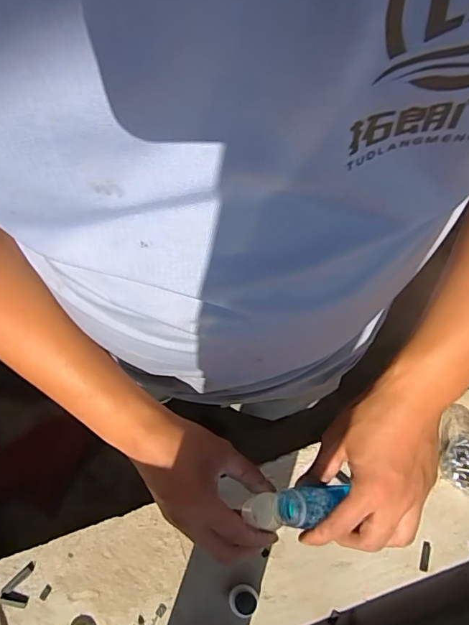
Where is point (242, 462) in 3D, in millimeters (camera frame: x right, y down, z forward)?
(6, 131, 405)

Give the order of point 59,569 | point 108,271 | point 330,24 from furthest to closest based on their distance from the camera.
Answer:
point 59,569 > point 108,271 > point 330,24

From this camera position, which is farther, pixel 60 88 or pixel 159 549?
pixel 159 549

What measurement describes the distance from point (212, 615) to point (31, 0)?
0.556 metres

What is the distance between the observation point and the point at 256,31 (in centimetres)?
15.6

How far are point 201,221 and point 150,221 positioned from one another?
0.98 inches

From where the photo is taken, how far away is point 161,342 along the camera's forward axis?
30.5cm

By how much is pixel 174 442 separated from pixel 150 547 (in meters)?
0.222

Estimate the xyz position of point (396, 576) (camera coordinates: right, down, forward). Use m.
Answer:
(0.181, 0.299, 0.532)

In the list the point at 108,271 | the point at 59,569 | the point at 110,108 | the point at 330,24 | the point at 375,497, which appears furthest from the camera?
the point at 59,569

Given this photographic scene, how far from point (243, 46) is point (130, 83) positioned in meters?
0.040

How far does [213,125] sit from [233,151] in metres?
0.012

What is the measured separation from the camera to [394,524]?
1.236 ft

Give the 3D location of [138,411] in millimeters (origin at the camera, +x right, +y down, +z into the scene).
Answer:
(-80, 83, 379)

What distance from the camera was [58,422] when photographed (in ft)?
4.363

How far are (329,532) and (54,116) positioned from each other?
34.9 centimetres

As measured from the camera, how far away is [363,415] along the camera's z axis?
0.382 meters

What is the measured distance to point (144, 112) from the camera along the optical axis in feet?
0.584

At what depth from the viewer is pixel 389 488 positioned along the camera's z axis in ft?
1.179

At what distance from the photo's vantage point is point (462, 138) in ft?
0.634

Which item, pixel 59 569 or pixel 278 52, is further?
pixel 59 569

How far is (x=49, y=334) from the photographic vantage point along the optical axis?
366 millimetres
